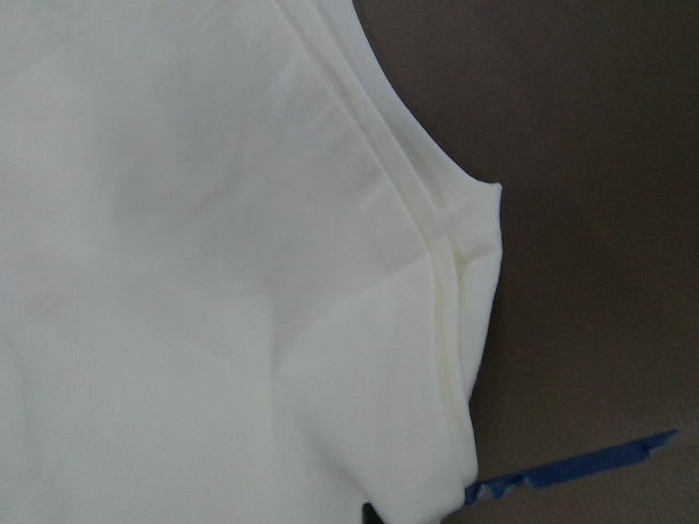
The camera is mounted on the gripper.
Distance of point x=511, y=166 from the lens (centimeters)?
23.8cm.
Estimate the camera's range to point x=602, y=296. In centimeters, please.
23.2cm.
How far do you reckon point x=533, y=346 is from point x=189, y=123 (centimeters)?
21.2cm.
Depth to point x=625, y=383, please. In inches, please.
9.0in.
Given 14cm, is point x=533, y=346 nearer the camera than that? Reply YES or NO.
NO.
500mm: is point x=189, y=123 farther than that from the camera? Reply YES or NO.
NO.
